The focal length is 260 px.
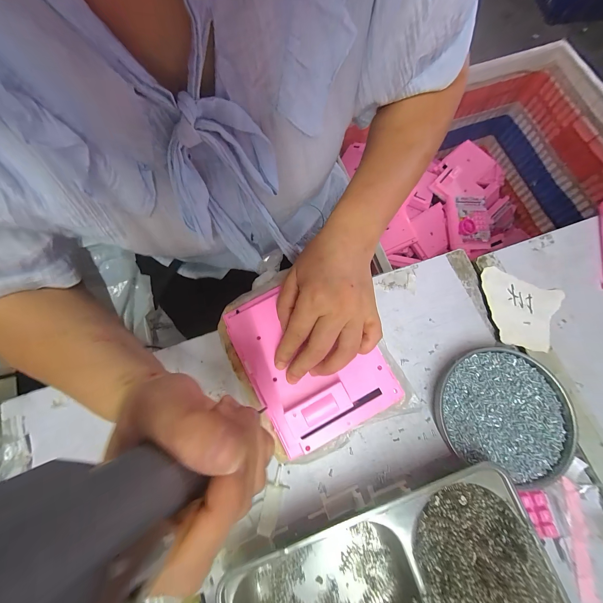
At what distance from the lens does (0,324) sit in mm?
215

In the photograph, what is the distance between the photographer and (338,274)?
0.734ft

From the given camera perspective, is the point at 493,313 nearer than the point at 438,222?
Yes

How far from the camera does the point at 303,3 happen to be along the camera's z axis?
6.02 inches

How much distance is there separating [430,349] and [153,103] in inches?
13.47

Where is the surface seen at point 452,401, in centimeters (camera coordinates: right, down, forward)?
(17.1, 11.3, 29.0)

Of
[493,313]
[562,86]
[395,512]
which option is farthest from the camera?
[562,86]

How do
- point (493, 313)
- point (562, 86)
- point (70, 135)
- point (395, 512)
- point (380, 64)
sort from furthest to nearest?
point (562, 86), point (493, 313), point (395, 512), point (380, 64), point (70, 135)

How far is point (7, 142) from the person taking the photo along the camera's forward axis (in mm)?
150

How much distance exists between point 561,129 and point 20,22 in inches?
50.24

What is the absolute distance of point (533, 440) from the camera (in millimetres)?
273

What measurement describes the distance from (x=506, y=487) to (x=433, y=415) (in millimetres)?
80

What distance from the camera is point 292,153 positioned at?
22.2 centimetres

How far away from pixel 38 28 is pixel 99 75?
0.024 meters

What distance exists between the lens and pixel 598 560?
25.7cm

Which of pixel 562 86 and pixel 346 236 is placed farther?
pixel 562 86

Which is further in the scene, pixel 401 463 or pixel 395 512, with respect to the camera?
pixel 401 463

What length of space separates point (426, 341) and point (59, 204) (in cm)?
37.1

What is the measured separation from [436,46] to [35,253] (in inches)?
14.75

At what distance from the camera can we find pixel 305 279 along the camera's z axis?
228 millimetres

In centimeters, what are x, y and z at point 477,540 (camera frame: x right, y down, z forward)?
(15.4, 21.0, 22.6)

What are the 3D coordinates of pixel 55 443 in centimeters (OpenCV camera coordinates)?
(-27.9, 16.1, 29.2)

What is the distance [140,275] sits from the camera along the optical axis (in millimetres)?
804
